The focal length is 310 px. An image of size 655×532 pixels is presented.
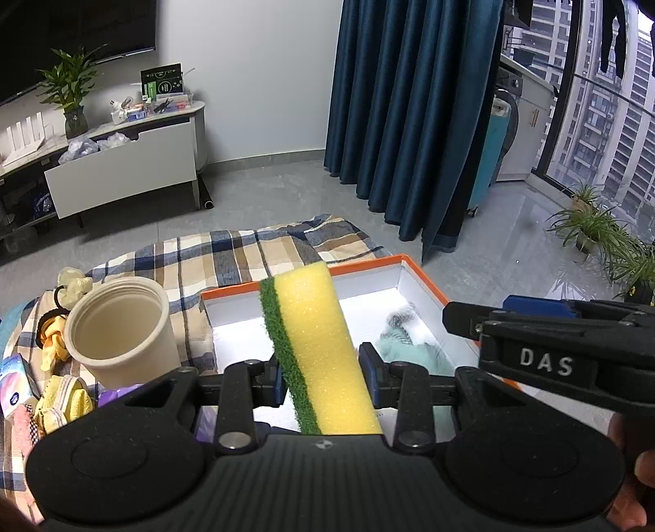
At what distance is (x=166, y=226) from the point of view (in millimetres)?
1120

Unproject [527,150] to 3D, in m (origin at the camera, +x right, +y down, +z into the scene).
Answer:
(1.503, -0.971, 1.778)

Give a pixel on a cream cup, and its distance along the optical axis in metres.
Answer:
(123, 327), 0.213 metres

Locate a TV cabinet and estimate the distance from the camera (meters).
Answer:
(123,172), 0.861 meters

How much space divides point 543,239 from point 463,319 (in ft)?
5.509

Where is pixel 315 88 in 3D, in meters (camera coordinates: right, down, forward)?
(-0.060, -1.034, 1.416)

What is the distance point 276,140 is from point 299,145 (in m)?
0.143

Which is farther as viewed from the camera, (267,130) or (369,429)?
(267,130)

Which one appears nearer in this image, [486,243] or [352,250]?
[352,250]

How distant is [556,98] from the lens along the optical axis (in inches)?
62.42

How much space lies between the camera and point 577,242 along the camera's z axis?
1.343 m

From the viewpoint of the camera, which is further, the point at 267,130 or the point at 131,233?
the point at 267,130

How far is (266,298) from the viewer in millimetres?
110

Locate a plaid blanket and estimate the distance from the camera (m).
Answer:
(246,254), 0.397 m

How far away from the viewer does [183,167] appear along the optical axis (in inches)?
38.68

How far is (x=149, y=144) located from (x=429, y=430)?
113.7cm

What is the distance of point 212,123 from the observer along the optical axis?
1326 mm

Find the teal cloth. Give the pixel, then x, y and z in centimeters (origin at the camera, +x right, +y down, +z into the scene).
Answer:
[414, 348], at (8.9, 6.9, 29.6)

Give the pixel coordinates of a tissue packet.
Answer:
(14, 381)

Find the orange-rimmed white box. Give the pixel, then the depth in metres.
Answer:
(369,265), 0.331 metres

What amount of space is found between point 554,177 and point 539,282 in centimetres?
157.0

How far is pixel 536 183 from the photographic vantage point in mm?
1979

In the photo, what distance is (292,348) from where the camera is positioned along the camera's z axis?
0.107 m
